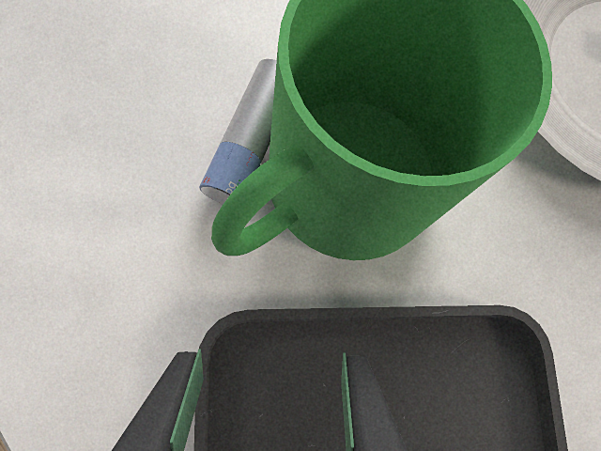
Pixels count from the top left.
To land the fingertips on the mug, translate the gripper 5.2 cm right, 4.9 cm up and 13.0 cm forward.
To be level with the battery, the gripper must still advance 9.6 cm.
Lining up the fingers on the battery means moving them 1.8 cm left and 4.7 cm up.
To center on point (15, 44), the arm must translate left.
Relative to where the gripper currently aims, point (205, 141) lies 4.0 cm left and 4.0 cm up.
Looking through the wrist camera, the vertical separation between the gripper's forward line and point (578, 373) is 5.3 cm down.
Measured against the claw, point (578, 373) lies right.
